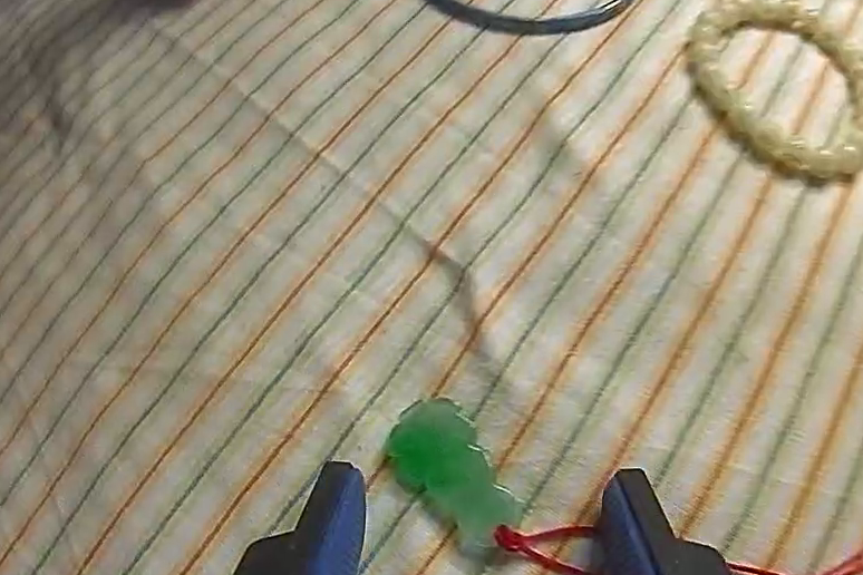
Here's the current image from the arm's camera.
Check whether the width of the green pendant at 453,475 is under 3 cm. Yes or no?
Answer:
Yes
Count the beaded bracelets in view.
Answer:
There is one beaded bracelet.
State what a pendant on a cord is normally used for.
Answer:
Wearing around the neck as jewelry.
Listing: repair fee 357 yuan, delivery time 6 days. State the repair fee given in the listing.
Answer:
357 yuan.
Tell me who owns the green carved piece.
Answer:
Can't tell from the photo.
